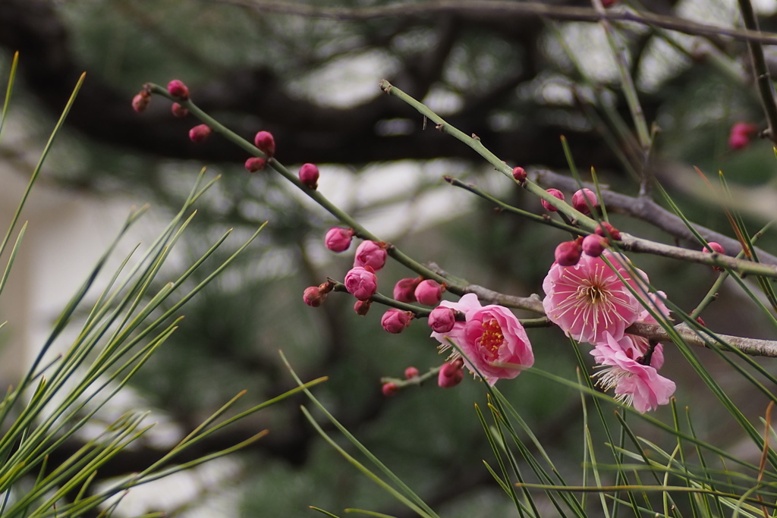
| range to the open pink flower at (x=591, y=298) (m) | 0.241 |
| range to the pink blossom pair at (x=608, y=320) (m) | 0.239 |
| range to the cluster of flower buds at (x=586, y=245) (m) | 0.198 |
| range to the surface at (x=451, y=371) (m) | 0.255 |
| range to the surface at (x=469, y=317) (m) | 0.238 |
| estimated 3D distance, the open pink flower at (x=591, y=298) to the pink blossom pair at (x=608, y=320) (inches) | 0.3 |
